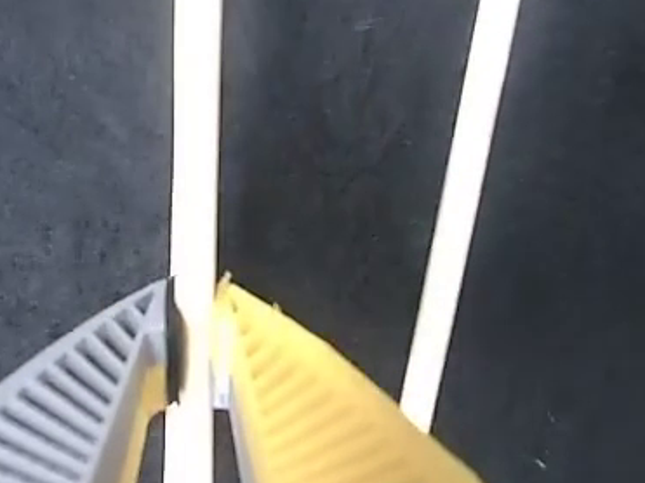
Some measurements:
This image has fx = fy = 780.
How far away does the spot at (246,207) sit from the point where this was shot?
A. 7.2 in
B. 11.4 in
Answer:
A
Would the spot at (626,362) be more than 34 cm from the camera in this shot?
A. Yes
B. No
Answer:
B
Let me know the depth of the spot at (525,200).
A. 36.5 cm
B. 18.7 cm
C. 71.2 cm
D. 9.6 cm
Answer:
B
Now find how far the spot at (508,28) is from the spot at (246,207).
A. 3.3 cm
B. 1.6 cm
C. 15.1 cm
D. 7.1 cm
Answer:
D
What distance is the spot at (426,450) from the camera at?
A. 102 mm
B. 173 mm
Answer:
A
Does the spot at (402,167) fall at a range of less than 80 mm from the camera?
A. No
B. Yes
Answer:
A
